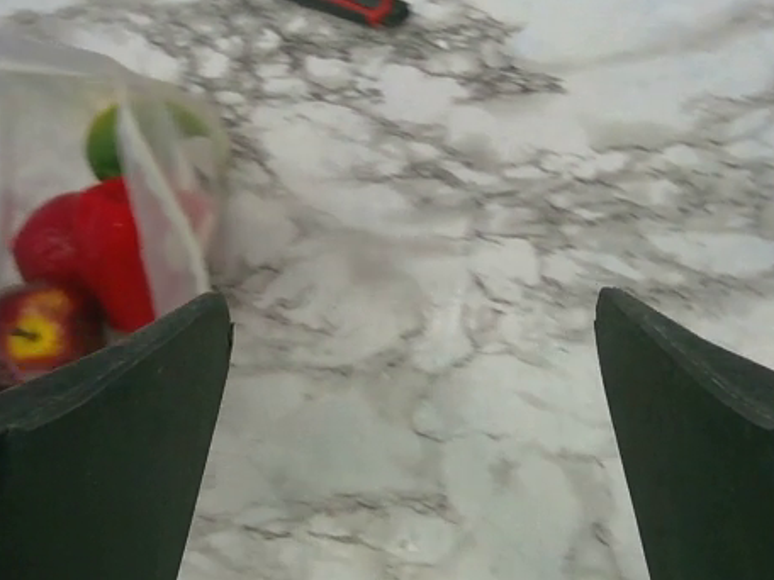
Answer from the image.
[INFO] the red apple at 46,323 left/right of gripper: left
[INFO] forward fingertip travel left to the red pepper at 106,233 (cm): 14.7
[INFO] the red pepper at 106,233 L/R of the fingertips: left
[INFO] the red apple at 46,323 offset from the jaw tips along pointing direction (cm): 10.6
